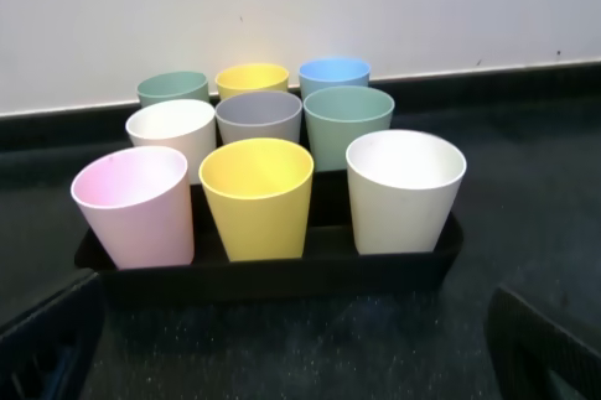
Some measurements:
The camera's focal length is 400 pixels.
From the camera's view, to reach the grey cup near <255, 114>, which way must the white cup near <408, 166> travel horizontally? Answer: Left
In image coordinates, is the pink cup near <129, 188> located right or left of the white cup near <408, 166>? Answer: Left
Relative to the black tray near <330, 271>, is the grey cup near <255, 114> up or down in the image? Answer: Up
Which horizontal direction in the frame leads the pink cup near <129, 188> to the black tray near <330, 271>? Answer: Right
